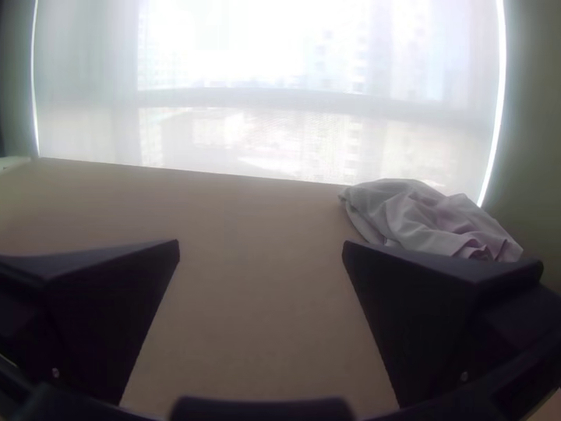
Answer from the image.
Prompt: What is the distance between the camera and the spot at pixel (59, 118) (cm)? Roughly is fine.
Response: around 81 centimetres

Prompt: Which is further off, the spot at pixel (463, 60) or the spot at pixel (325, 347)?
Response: the spot at pixel (463, 60)

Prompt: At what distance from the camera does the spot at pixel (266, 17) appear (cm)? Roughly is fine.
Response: around 59 centimetres

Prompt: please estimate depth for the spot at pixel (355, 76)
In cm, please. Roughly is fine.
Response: around 63 centimetres

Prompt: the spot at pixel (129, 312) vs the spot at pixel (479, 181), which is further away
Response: the spot at pixel (479, 181)

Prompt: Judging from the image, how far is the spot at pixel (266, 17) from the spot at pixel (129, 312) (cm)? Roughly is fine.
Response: around 76 centimetres

